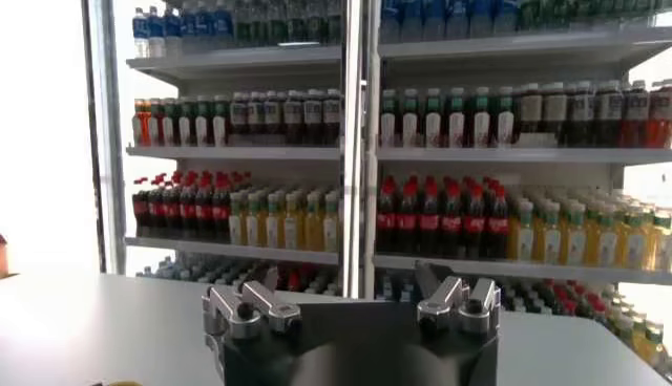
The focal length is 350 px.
| the surface at [160, 130] / the surface at [485, 21] distance | 123 cm |
| sensor-to-surface at [392, 187] distance | 118 cm |
| the surface at [160, 130] depth estimate | 136 cm |
| camera depth of the surface at [485, 21] | 110 cm |
